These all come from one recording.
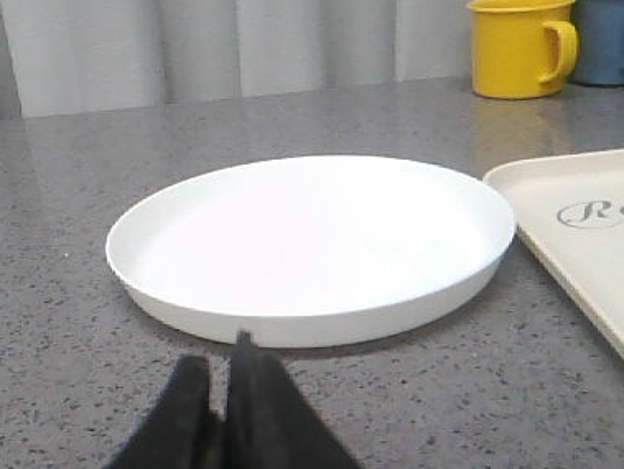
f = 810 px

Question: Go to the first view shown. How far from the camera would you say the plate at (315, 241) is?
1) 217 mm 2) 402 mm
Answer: 2

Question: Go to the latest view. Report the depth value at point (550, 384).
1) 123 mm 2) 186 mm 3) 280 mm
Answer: 3

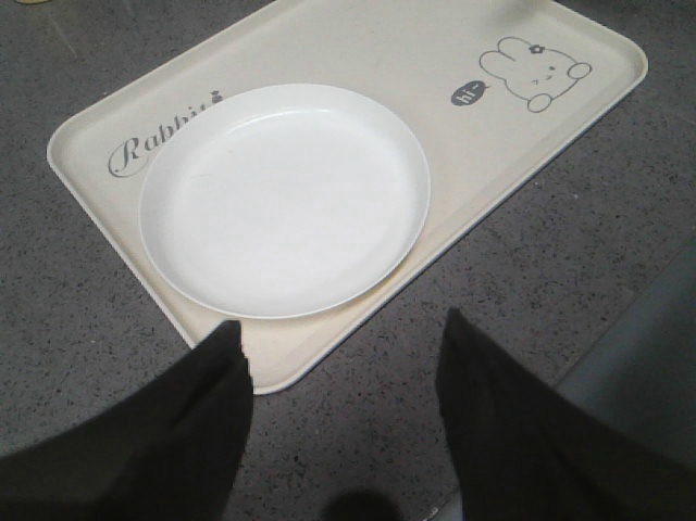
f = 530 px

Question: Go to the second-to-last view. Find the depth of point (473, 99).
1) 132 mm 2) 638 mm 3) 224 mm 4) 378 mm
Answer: 2

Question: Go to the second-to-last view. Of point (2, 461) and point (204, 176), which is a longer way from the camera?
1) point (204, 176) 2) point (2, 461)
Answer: 1

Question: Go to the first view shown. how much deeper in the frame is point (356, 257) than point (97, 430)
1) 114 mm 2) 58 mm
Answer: 1

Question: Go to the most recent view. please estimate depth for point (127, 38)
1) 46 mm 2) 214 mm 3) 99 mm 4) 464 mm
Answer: 4

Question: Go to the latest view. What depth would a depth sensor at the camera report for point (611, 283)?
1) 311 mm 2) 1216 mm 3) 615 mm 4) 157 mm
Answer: 1

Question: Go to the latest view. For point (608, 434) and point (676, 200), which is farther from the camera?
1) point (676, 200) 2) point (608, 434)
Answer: 1

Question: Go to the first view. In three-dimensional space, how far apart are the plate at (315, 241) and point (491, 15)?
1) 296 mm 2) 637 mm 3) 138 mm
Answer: 1

